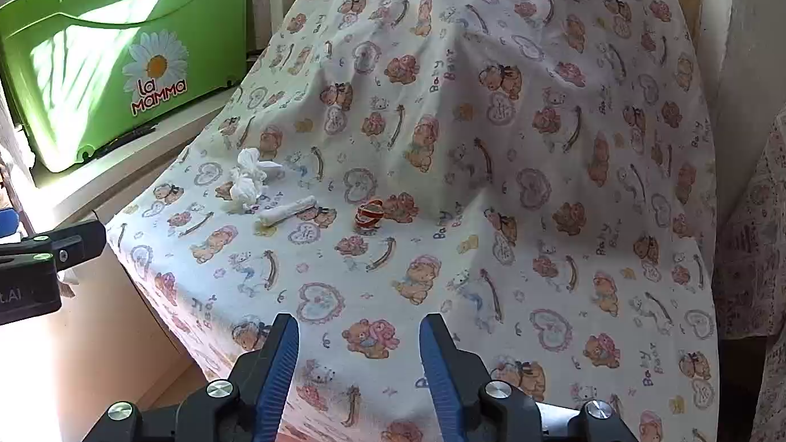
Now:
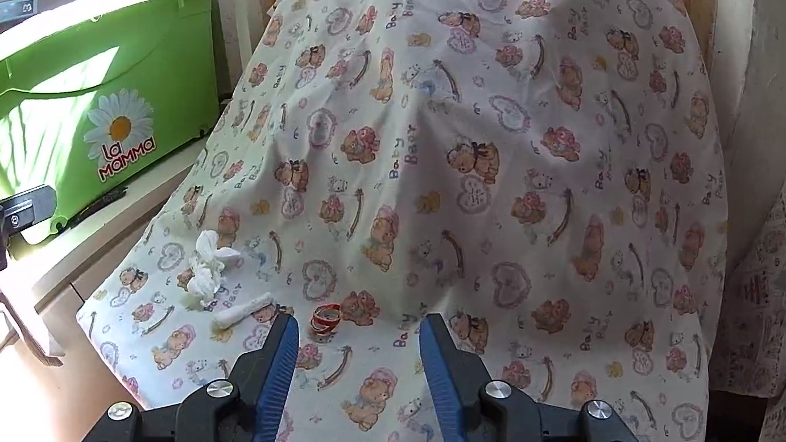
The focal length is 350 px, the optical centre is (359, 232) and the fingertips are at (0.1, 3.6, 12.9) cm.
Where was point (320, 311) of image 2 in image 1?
[365, 205]
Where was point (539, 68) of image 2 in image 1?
[550, 19]
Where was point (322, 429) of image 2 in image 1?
[374, 304]
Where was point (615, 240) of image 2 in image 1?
[619, 158]
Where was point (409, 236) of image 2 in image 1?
[447, 140]
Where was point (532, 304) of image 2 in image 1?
[552, 206]
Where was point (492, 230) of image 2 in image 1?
[516, 140]
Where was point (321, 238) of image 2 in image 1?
[362, 150]
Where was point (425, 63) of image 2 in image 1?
[459, 6]
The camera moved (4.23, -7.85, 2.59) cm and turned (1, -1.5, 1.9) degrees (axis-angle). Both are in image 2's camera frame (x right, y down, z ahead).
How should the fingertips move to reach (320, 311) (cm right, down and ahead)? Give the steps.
Match in image 1: (365, 205)
Lens distortion: small
Without the rotation = (365, 205) rotated by (-1, 1.5, -1.9) degrees = (373, 211)
Parallax in y = 211 - 311 = -100 px
Pixels from centre = 211 - 232 = -21 px
Depth = (focal length * move down - pixels from centre * move ahead) / parallax = (350 * (-7.85) - (-21) * 2.59) / (-100) = (-2747.5 - (-54.39)) / (-100) = -2693.11 / (-100) = 26.9 cm
Right of the camera = (x - centre x) * depth / focal length = (320 - 359) * 26.9 / 350 = -3.0 cm
Down from the camera = (y - centre y) * depth / focal length = (311 - 232) * 26.9 / 350 = 6.1 cm
From the fingertips = (right, down, depth) - fingertips = (-3.0, 6.1, 26.9) - (0.1, 3.6, 12.9) = (-3.1, 2.5, 14.0) cm
Between the fingers? no
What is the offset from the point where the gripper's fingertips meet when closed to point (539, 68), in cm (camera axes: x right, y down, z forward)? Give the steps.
Match in image 1: (550, 19)
Lens distortion: too large to triangulate
Depth ~ 22.6 cm
Right of the camera ~ 14.1 cm
Down from the camera ~ -12.9 cm
From the fingertips = (right, down, depth) - fingertips = (14.1, -12.9, 22.6) - (0.1, 3.6, 12.9) = (14.0, -16.5, 9.7) cm
Between the fingers? no
